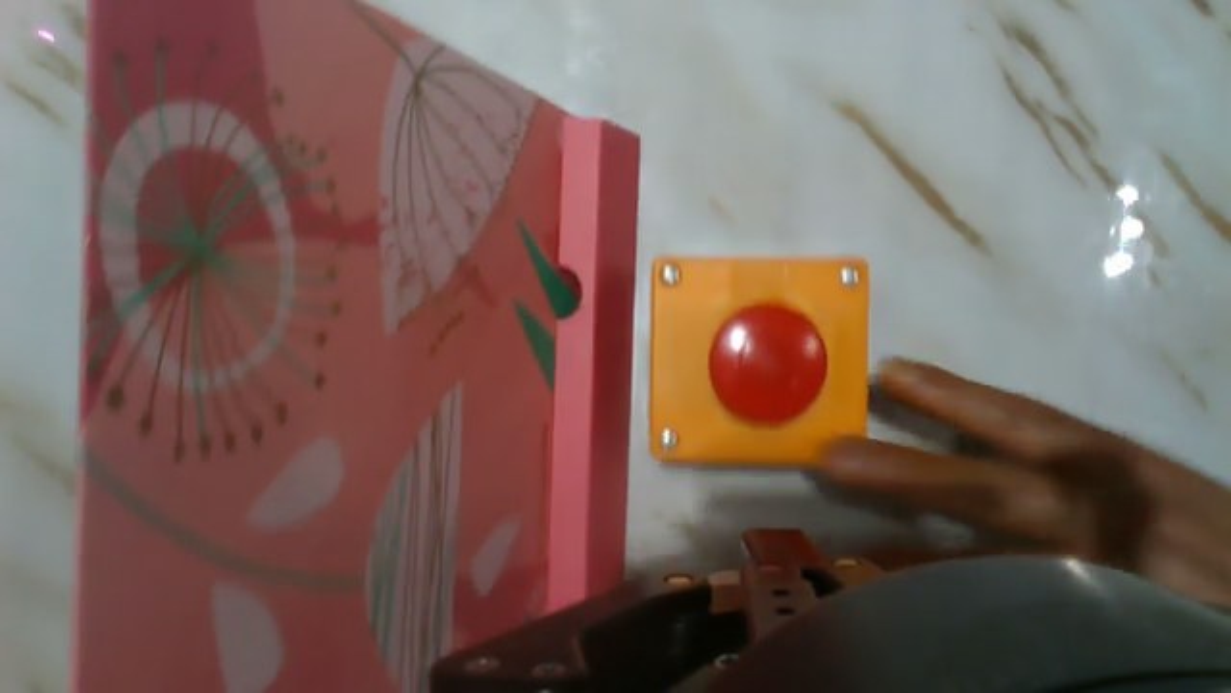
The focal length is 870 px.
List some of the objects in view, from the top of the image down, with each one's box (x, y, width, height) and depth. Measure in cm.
pink floral box: [75, 0, 562, 693], 24.3 cm
orange box red button: [650, 258, 219, 208], 30.3 cm

